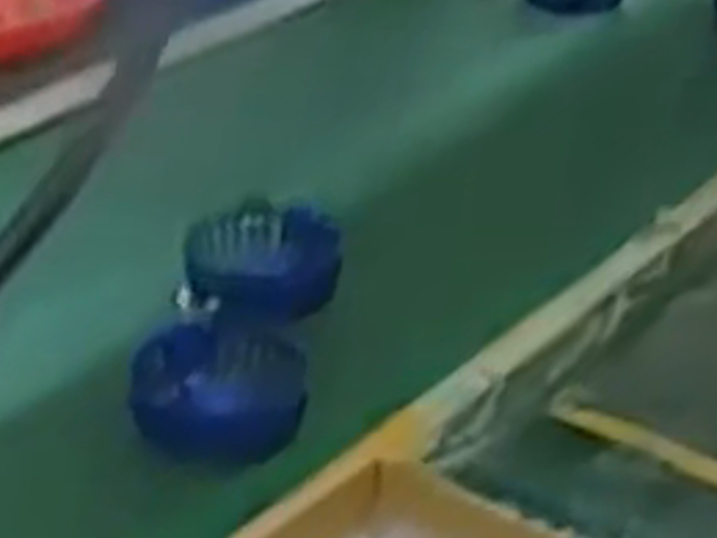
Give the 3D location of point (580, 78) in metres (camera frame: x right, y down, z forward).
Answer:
(0.152, -0.130, 1.249)

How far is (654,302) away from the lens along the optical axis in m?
0.922

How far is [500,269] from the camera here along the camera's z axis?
3.348ft

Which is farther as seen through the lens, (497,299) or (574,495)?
(497,299)

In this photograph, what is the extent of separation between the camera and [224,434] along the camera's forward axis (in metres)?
0.826

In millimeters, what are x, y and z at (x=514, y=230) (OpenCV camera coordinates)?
(92, -22, 1063)

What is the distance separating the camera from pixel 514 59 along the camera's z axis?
1.256 meters

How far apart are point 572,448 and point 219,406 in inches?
6.54

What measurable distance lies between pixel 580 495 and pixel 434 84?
0.459m

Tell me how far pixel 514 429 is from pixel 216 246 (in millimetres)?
215

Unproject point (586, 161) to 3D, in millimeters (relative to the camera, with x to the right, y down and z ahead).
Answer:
(147, -69, 1173)

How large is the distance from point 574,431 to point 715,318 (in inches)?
4.44

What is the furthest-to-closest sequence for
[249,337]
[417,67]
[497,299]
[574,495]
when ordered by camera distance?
[417,67] → [497,299] → [249,337] → [574,495]

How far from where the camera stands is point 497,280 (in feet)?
3.316

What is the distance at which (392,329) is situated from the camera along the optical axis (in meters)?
0.949

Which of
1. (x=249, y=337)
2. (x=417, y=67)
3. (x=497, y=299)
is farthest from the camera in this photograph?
(x=417, y=67)

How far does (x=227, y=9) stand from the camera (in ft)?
4.236

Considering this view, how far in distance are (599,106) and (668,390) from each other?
16.17 inches

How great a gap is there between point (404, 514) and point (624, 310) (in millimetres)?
237

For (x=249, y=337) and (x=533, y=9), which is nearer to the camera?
(x=249, y=337)

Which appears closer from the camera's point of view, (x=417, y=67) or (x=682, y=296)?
(x=682, y=296)

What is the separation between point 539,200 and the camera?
3.630ft

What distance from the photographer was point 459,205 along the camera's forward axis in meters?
1.073
